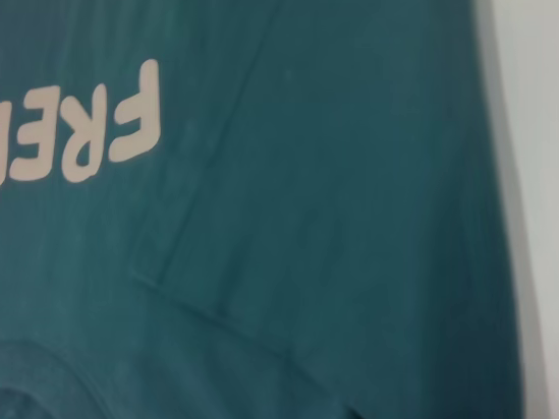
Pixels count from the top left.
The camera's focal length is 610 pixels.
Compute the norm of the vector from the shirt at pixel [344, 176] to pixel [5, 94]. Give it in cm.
23.5 cm.
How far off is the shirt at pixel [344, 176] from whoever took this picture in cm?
23.5 cm.
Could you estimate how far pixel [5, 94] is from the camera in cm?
36.6 cm.
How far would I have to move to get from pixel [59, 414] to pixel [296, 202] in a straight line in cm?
15.1 cm.
